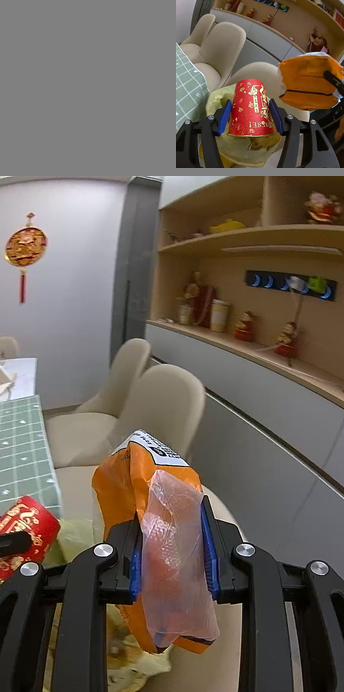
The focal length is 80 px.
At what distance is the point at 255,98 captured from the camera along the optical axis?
0.107 metres

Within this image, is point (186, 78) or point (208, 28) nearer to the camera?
point (186, 78)

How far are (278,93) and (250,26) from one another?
0.704 metres

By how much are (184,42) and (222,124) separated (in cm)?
129.9

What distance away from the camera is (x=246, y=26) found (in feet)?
2.219

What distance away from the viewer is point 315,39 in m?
0.620

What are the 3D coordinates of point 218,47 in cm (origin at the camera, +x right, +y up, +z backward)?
(-34.0, 30.6, -58.0)

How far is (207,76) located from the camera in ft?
2.084

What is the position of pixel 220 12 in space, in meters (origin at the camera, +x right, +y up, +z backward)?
(-0.465, 0.913, -0.674)

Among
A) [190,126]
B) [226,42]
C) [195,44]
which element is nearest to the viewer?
[190,126]

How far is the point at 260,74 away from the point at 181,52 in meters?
0.410

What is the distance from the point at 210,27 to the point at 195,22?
41.72 inches

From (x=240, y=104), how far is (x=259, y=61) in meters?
0.741

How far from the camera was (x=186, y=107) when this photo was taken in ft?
0.521

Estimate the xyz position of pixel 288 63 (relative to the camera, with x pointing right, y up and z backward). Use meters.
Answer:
(0.058, 0.041, -0.157)

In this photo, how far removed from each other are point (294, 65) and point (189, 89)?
11.76 inches

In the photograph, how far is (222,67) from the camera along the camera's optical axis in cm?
64.4

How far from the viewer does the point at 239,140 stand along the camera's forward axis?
0.133 m

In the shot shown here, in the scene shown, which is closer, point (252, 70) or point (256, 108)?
point (256, 108)

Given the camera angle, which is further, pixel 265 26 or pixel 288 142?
pixel 265 26

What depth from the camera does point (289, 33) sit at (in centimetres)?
76.3

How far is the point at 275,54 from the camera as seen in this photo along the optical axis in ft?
2.312

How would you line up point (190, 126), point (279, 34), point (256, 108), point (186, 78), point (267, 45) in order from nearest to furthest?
point (190, 126)
point (256, 108)
point (186, 78)
point (279, 34)
point (267, 45)
